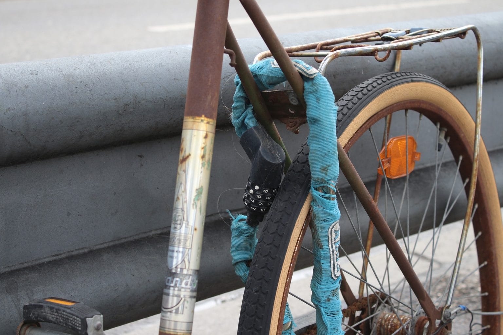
[request] If I'm looking through this camera, how far away is the wire spoke @ (x=389, y=187)?
(1) 1.160 m
(2) 0.797 m
[reply] 1
[request] For this image, determine the depth of the rusty metal pole @ (x=386, y=233).
(1) 0.426 m
(2) 0.274 m
(3) 0.661 m
(4) 1.028 m
[reply] 4
[request] What's the depth to the spot at (x=158, y=125)?
(1) 1.057 m
(2) 3.671 m
(3) 2.424 m
(4) 1.601 m
[reply] 1
[request] what is distance of the abus logo patch @ (x=334, y=249) to the camera
(1) 0.940 m
(2) 2.420 m
(3) 1.508 m
[reply] 1
[request] What's nearer the camera in this picture, the black combination lock @ (x=261, y=172) or the orange rear reflector @ (x=399, y=156)?
(1) the black combination lock
(2) the orange rear reflector
[reply] 1
[request] How far is the spot at (x=40, y=233) from the wire spoke @ (x=389, y=187)?
(1) 0.749 m
(2) 0.461 m
(3) 1.214 m
[reply] 2
